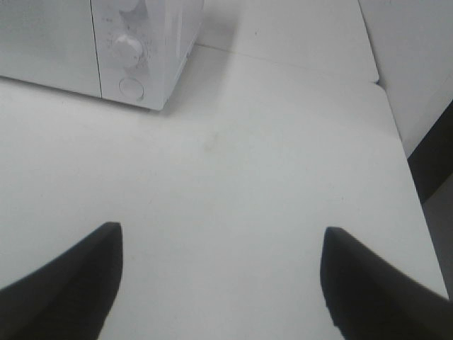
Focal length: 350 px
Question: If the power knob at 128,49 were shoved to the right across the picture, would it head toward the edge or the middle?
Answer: the middle

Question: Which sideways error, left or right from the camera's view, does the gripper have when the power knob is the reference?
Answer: right

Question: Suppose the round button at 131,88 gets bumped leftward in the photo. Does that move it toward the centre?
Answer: no

